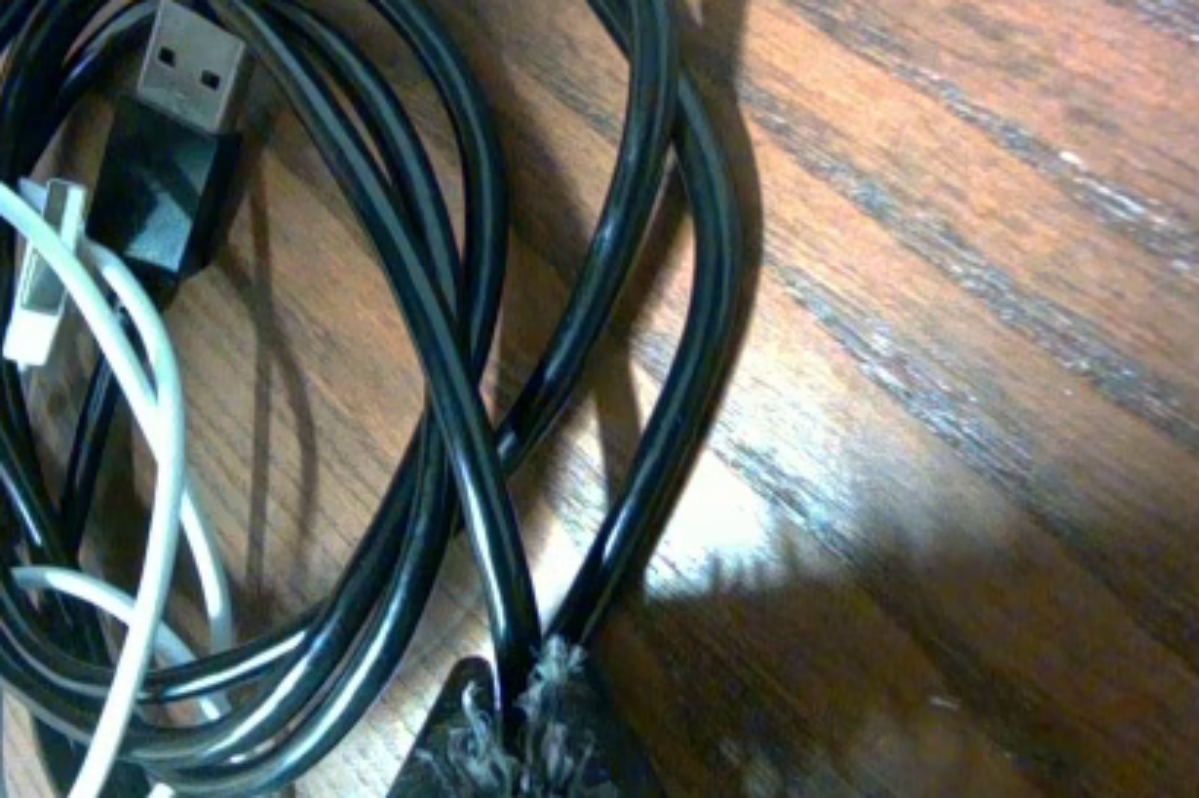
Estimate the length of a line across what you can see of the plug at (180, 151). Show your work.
True size: about 1.6 cm
Edge pixels: (111, 134), (236, 165)
Apparent size = sqrt((236 - 111)^2 + (165 - 134)^2) = 129 px
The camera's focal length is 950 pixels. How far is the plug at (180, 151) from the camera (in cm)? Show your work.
Depth = focal length * true size / apparent size = 950 * 1.6 / 129 = 11.8 cm
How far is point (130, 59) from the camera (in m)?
0.132
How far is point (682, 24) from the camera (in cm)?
8.9
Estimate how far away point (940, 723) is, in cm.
7.8
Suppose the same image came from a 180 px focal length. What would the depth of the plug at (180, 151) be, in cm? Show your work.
Depth = focal length * true size / apparent size = 180 * 1.6 / 129 = 2.2 cm
